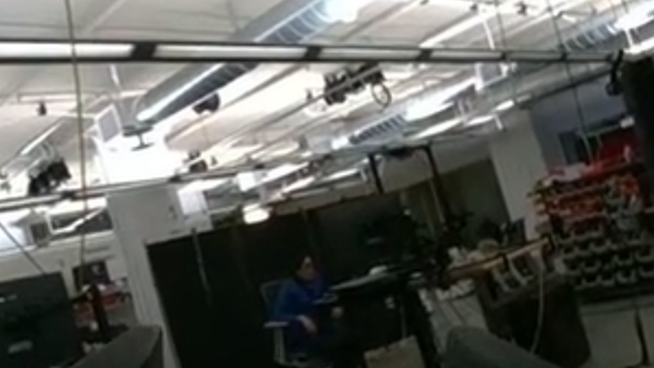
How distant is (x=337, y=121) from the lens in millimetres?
5850

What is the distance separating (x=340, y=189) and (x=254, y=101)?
98.6 cm

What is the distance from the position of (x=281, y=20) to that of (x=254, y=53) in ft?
0.918

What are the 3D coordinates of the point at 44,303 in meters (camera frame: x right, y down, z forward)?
(-1.326, 0.557, 3.169)

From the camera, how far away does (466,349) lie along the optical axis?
0.329 ft

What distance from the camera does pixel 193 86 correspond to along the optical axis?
5.240m

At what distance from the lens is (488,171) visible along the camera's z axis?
5.847 metres

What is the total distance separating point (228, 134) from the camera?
5.687m

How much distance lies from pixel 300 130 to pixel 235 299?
4.811 feet

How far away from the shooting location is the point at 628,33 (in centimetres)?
596.9

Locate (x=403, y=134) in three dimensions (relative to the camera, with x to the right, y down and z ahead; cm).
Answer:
(59.5, -38.8, 587.0)

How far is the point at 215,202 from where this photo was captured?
5.586m

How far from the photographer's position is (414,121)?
5.885 m

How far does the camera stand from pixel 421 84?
5941 millimetres

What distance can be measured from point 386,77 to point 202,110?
59.42 inches

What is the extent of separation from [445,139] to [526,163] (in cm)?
65.2

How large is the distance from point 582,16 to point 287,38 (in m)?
2.614

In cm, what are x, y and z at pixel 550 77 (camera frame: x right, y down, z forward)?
(174.6, -83.1, 593.9)
